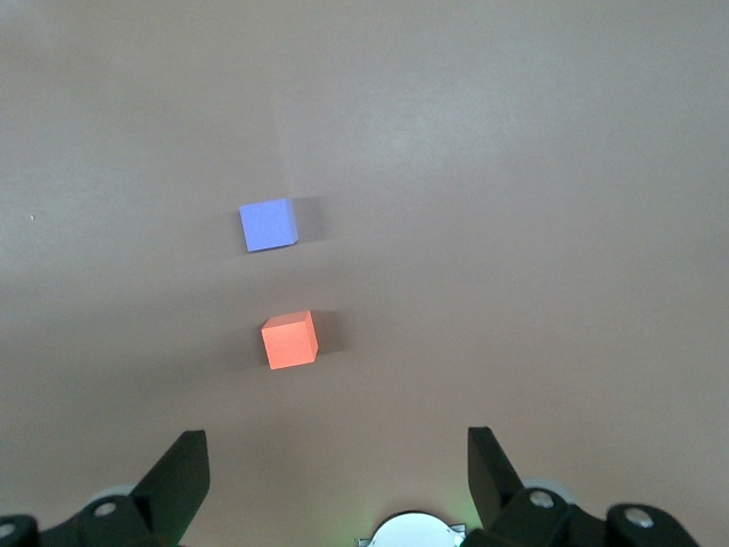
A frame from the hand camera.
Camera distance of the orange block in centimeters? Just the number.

61

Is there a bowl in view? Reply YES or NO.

NO

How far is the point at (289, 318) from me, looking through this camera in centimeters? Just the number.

63

